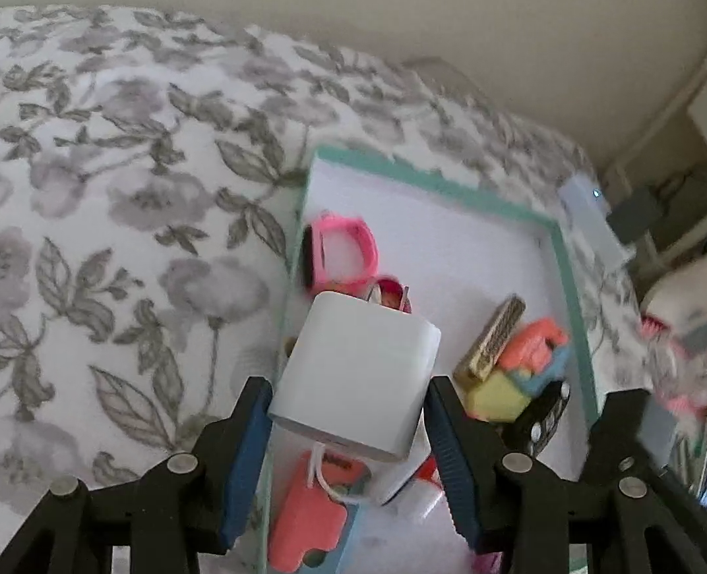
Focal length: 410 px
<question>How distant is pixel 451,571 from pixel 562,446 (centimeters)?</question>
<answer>12.8 cm</answer>
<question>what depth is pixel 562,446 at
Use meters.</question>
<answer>0.259 m</answer>
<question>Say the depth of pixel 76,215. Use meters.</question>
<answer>0.227 m</answer>
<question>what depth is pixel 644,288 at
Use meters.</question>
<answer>0.445 m</answer>
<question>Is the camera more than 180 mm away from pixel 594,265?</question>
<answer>yes</answer>
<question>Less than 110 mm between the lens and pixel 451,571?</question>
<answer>no</answer>
